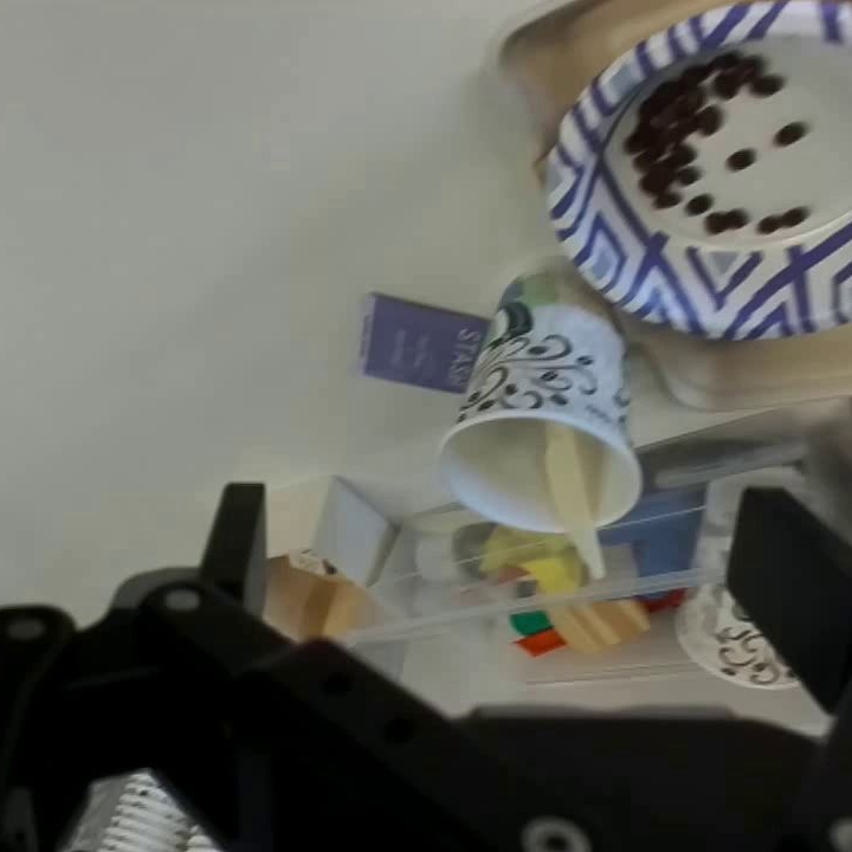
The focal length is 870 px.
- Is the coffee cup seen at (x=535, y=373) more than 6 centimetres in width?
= yes
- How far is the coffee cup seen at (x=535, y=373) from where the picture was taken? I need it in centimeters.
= 36.8
